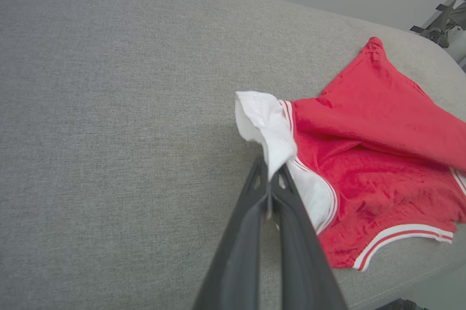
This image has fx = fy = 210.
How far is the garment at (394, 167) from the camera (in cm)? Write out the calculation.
True span ~ 25.1 cm
Opposite edges: (334, 79), (445, 241)
Span in the image = sqrt((445 - 334)**2 + (241 - 79)**2) = 196 px
Depth = focal length * true span / span in the image = 210 * 25.1 / 196 = 26.9 cm
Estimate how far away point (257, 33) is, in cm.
30.2
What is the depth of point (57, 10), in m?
0.224
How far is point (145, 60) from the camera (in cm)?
22.4
